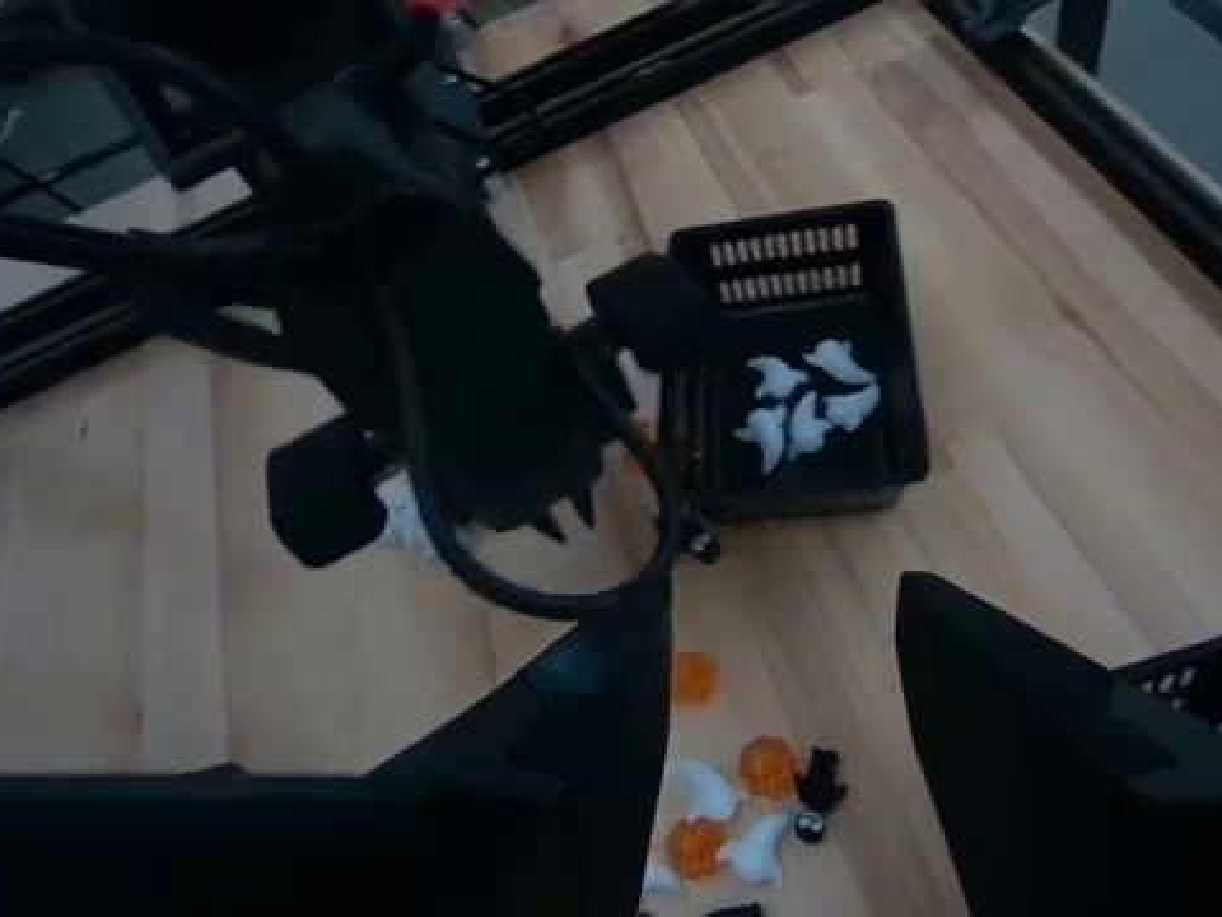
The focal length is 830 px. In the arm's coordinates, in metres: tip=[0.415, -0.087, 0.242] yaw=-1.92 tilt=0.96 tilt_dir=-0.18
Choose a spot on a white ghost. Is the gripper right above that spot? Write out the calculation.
White ghost: pixel (747, 854)
Where the gripper would land: (893, 857)
Error right in the image: about -0.054 m
Error up in the image: about 0.002 m
Image right, in the arm's axes = (cos(yaw), sin(yaw)) = (cos(-1.92), sin(-1.92)) = (-0.342, -0.940)
Image up, in the arm's axes = (-sin(yaw), cos(yaw)) = (0.940, -0.342)
Move = error right * image right + error up * image up = -0.054 * (-0.342, -0.940) + 0.002 * (0.940, -0.342) = (0.020, 0.050) m
Goal = tip + move = (0.415, -0.087) + (0.020, 0.050) = (0.435, -0.037) m
Distance to move = sqrt(0.020^2 + 0.050^2) = 0.054 m
Lined up (within 0.02 m)? 0.054 >= 0.02, so no
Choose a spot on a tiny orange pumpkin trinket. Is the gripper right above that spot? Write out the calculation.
Tiny orange pumpkin trinket: pixel (765, 755)
Where the gripper would land: (893, 857)
Error right in the image: about -0.046 m
Error up in the image: about 0.039 m
Image right, in the arm's axes = (cos(yaw), sin(yaw)) = (cos(-1.92), sin(-1.92)) = (-0.342, -0.940)
Image up, in the arm's axes = (-sin(yaw), cos(yaw)) = (0.940, -0.342)
Move = error right * image right + error up * image up = -0.046 * (-0.342, -0.940) + 0.039 * (0.940, -0.342) = (0.052, 0.030) m
Goal = tip + move = (0.415, -0.087) + (0.052, 0.030) = (0.467, -0.057) m
Distance to move = sqrt(0.052^2 + 0.030^2) = 0.060 m
Lined up (within 0.02 m)? 0.060 >= 0.02, so no
